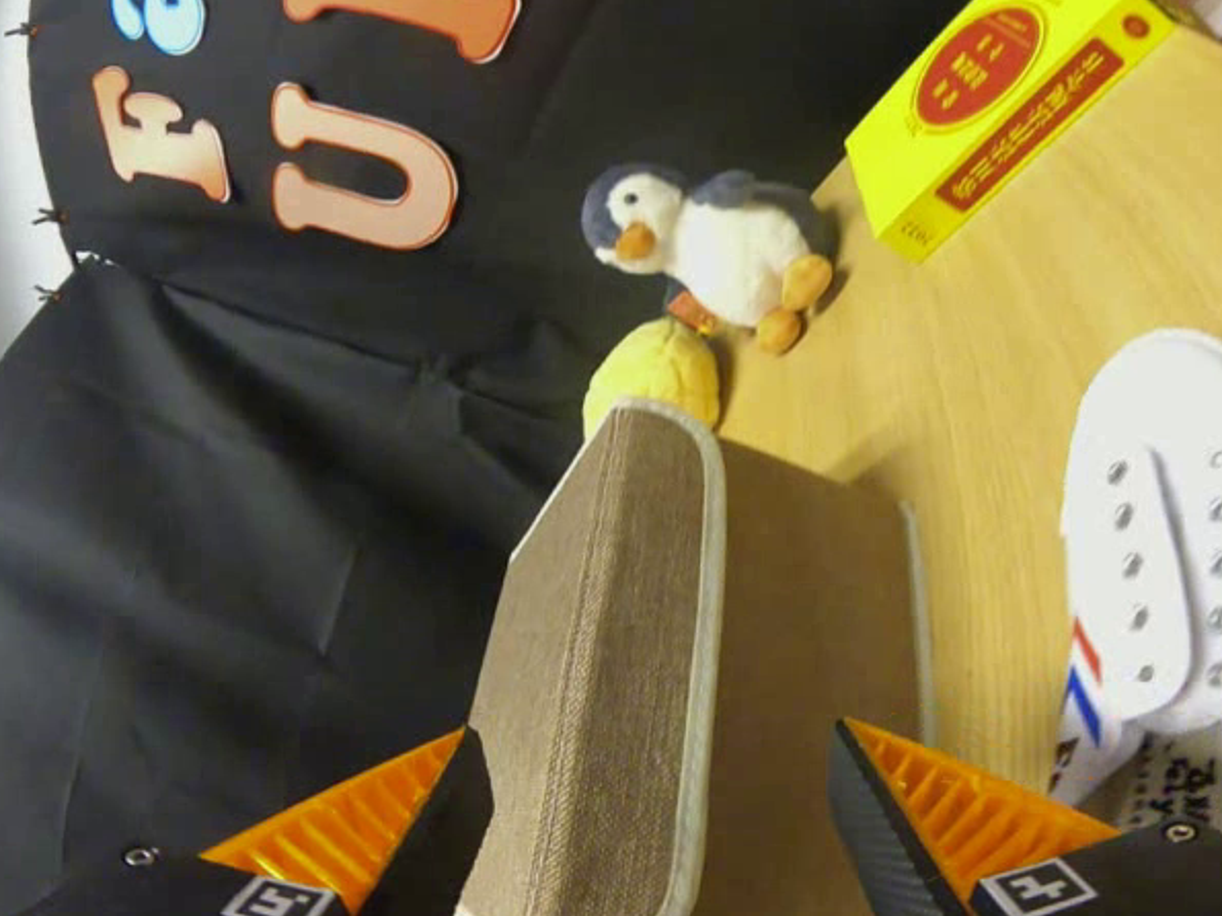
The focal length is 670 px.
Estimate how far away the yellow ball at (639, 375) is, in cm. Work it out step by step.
Real size ~ 11.9 cm
Edges: (593, 378), (718, 370)
Size in pixels = sqrt((718 - 593)**2 + (378 - 370)**2) = 125 px
Depth = focal length * real size / size in pixels = 670 * 11.9 / 125 = 63.8 cm
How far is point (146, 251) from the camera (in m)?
0.988
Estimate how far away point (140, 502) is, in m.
0.883
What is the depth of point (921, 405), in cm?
36.7
